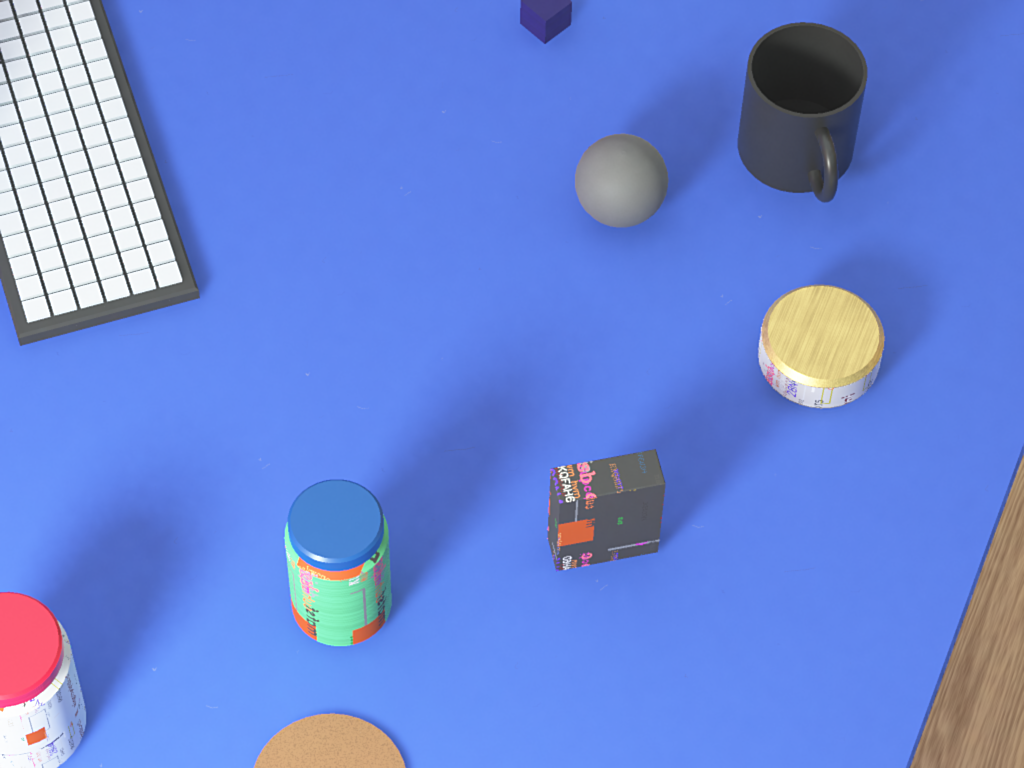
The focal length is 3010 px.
depth of the ball @ (621, 180)	6.9 ft.
the cube @ (545, 17) or pixel (1007, 703) farther away	Pixel (1007, 703).
est. distance the can @ (821, 346) to the cube @ (545, 17)	1.1 ft.
range the mug @ (802, 86) to the ball @ (621, 180)	0.6 ft.
